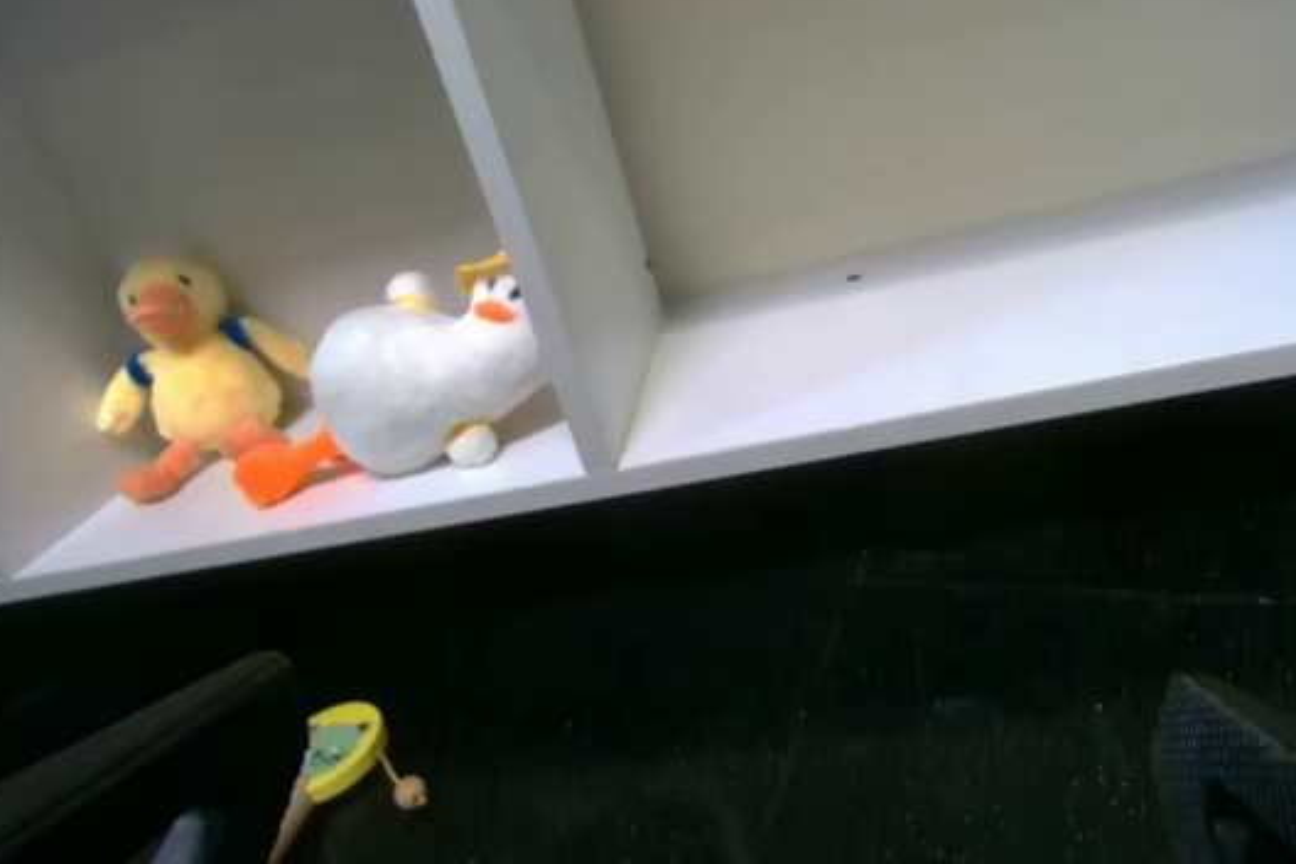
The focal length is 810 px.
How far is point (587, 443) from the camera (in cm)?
31.9
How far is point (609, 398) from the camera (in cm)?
33.1
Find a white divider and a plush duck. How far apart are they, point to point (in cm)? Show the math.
White divider: at (501, 25), depth ≈ 29.7 cm
Plush duck: at (212, 389), depth ≈ 43.3 cm
Difference across the image ≈ 22.7 cm
Depth difference = 43.3 - 29.7 = 13.6 cm
Straight-line distance = sqrt(difference across the image^2 + depth difference^2) = sqrt(22.7^2 + 13.6^2) = 26.5 cm
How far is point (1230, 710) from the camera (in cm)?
7.5
